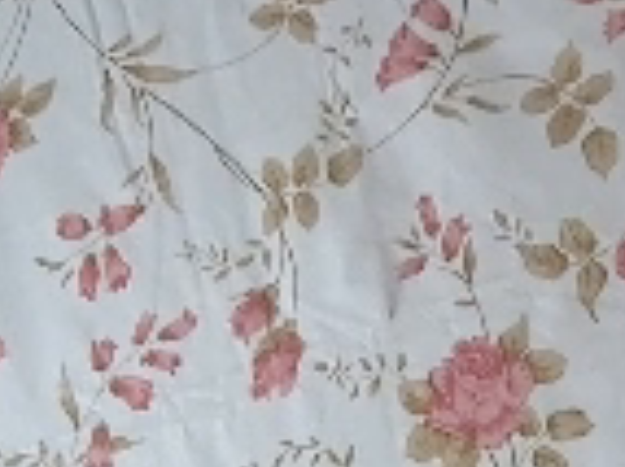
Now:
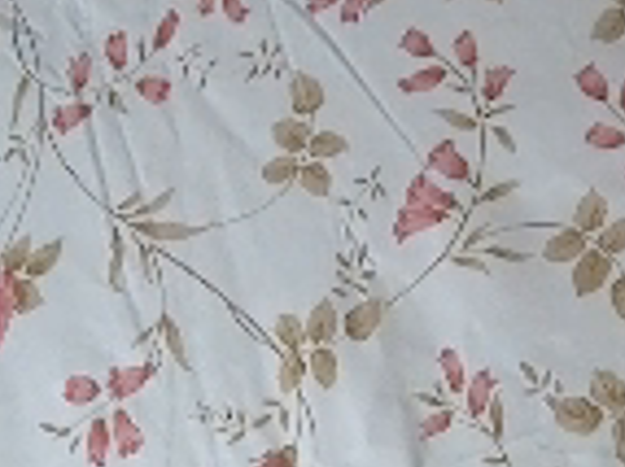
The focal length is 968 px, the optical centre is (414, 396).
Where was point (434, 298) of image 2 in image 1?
[414, 147]
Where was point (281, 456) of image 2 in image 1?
[263, 294]
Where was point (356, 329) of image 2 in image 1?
[337, 174]
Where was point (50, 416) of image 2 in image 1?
[43, 251]
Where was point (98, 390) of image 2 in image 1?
[89, 227]
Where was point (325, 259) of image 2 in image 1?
[309, 106]
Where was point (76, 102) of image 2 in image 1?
out of view
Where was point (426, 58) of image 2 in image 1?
out of view
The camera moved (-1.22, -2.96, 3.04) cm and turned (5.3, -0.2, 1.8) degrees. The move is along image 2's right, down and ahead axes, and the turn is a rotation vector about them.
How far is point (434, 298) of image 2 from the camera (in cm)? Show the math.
Same point in image 1: (414, 147)
Lens distortion: small, but non-square pixels can throw off triangulation
Depth ≈ 52.6 cm
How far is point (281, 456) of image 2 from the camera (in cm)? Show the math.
Same point in image 1: (263, 294)
Lens distortion: small, but non-square pixels can throw off triangulation
Depth ≈ 52.7 cm
